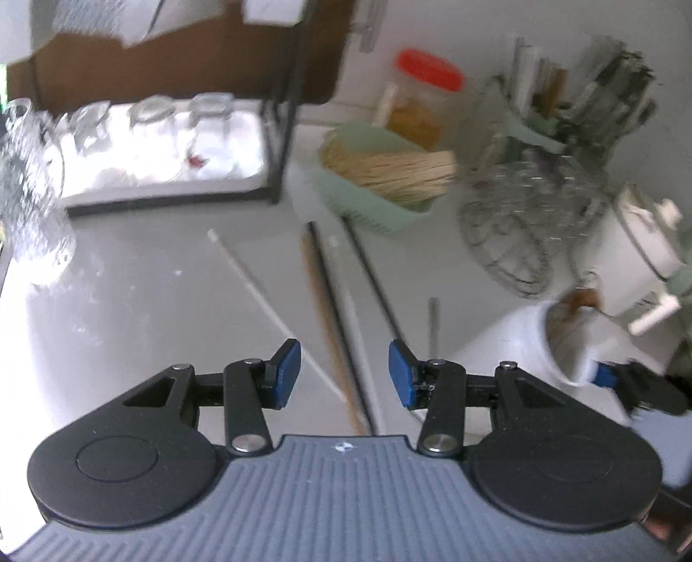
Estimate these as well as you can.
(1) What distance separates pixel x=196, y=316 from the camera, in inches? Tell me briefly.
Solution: In camera coordinates, pixel x=196, y=316 has a depth of 9.7 inches.
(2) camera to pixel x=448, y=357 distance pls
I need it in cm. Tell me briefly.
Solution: Measured from the camera, pixel x=448, y=357 is 29.4 centimeters away.
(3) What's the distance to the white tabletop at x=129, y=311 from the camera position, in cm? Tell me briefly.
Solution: The white tabletop at x=129, y=311 appears at a camera distance of 22.8 centimeters.
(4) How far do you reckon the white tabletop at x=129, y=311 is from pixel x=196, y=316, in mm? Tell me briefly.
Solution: As the crow flies, the white tabletop at x=129, y=311 to pixel x=196, y=316 is 60 millimeters.
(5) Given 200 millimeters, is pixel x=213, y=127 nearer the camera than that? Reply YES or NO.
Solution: NO
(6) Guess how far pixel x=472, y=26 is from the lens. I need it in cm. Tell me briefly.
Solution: Pixel x=472, y=26 has a depth from the camera of 33.0 centimeters.
